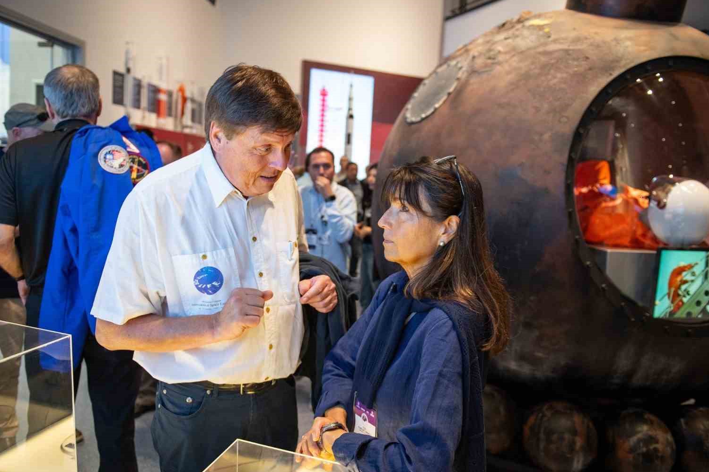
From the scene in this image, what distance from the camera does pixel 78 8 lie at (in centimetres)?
489

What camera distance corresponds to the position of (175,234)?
1.54 meters

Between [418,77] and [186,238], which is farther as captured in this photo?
[418,77]

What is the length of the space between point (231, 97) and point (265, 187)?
25cm

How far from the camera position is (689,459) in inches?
106

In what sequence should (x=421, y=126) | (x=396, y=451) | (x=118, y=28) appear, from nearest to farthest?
1. (x=396, y=451)
2. (x=421, y=126)
3. (x=118, y=28)

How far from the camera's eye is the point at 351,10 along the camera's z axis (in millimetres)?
9625

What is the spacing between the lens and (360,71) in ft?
29.5

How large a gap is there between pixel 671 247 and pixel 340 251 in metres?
2.87

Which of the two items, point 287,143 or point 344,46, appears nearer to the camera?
point 287,143

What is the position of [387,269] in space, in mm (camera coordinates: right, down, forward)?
(178, 182, 3278)

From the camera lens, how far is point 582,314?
2513mm

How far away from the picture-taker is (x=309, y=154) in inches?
199

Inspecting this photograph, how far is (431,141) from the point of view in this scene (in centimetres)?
296

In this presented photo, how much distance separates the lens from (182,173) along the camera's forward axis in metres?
1.58

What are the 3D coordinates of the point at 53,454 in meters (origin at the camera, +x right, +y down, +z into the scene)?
(-0.71, 0.52, 1.41)

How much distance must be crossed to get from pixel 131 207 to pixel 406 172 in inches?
27.7

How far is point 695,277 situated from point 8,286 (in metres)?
3.31

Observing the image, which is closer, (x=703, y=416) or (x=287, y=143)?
(x=287, y=143)

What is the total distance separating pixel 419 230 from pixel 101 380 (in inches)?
67.4

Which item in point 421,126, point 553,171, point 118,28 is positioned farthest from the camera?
point 118,28

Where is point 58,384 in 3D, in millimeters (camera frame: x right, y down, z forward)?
(-703, 352, 1418)

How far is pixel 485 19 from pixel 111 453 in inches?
334
